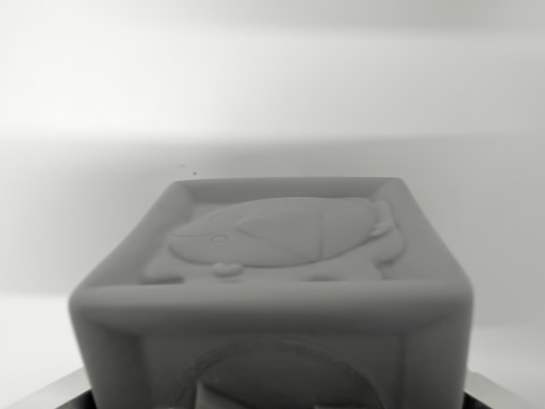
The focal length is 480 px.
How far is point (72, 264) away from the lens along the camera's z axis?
0.459 feet

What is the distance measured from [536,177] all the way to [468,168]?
0.060ft

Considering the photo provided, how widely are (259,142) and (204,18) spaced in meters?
0.033

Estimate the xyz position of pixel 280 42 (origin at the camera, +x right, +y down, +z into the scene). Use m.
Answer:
(0.002, -0.041, 0.121)

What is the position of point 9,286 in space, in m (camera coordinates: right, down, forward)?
(-0.077, 0.024, 0.143)

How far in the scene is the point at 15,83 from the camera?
12.7cm

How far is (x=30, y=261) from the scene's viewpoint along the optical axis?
0.460ft

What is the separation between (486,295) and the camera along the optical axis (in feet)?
0.446

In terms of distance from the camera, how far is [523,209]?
0.423 ft

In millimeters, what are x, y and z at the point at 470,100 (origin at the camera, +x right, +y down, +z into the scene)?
(51, -27, 123)

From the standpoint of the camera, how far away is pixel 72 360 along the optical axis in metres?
0.148

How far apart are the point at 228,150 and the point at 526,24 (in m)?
0.081

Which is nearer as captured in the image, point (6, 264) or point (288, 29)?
point (288, 29)

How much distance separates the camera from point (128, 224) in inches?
5.34

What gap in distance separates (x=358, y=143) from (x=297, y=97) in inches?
0.79

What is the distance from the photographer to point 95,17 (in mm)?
122

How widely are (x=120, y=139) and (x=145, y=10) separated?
0.108 ft

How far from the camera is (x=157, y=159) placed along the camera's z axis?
131 mm
